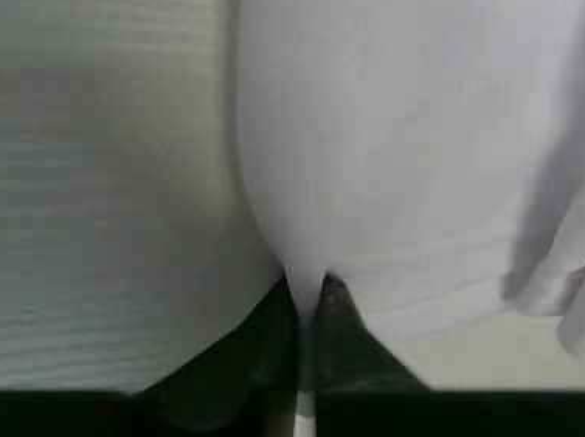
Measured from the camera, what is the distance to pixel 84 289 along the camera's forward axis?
128 millimetres

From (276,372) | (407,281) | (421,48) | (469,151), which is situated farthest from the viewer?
(407,281)

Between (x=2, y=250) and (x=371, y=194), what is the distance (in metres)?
0.074

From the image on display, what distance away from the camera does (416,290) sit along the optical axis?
164 mm

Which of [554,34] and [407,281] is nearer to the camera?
[554,34]

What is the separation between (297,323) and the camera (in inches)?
4.43

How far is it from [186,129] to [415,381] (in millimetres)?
60

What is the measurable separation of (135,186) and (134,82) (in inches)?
0.84

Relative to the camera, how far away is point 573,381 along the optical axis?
0.257 metres

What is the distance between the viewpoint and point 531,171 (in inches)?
5.92

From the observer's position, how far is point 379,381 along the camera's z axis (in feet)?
0.271

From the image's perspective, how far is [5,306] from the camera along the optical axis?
12.3 centimetres

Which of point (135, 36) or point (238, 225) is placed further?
point (238, 225)

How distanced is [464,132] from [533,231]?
0.050 m

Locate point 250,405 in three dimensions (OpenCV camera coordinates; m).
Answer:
(-0.005, 0.022, 0.073)

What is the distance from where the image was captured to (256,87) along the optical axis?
0.361 feet

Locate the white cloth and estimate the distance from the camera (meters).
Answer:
(467, 78), 0.125 meters

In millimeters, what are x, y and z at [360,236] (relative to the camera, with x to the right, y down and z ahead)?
(16, 4, 143)
